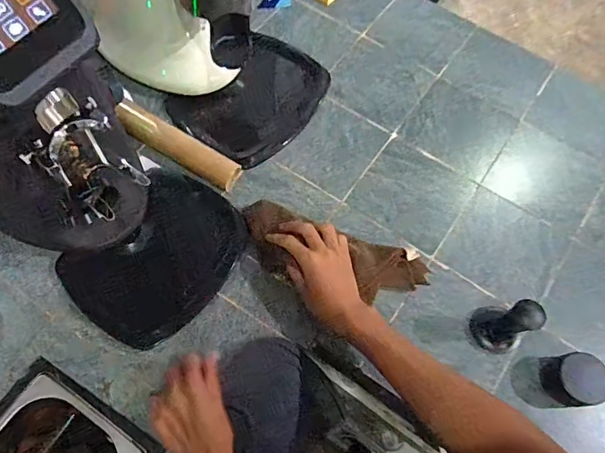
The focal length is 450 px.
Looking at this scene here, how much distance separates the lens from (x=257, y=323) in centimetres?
58.2

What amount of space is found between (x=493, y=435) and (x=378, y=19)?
71.8 cm

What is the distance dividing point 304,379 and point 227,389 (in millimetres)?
98

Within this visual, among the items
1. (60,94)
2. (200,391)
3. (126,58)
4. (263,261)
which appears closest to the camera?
(60,94)

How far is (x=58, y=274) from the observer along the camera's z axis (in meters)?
0.57

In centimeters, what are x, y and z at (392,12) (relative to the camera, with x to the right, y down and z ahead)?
(15.3, -37.5, 87.7)

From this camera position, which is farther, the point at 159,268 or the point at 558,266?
the point at 558,266

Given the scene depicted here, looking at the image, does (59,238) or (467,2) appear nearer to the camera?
(59,238)

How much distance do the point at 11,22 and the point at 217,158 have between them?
14.11 inches

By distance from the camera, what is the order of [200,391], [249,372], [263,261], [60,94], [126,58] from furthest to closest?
1. [126,58]
2. [263,261]
3. [249,372]
4. [200,391]
5. [60,94]

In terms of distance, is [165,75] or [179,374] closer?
[179,374]

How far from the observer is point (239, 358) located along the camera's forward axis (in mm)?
556

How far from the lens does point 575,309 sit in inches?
25.70

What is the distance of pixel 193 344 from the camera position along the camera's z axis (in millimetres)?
558

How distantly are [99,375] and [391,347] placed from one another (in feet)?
1.18

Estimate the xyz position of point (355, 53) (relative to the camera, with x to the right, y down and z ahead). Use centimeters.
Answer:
(8.4, -29.3, 83.0)

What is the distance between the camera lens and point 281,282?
612 millimetres

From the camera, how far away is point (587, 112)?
802 mm

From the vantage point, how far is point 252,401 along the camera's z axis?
53.0cm

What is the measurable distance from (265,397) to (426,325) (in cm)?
23.6

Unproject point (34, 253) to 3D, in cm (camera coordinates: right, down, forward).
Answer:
(-37.1, 3.7, 57.9)

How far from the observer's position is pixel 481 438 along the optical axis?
0.43 m

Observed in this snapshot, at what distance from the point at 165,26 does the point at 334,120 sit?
0.952ft
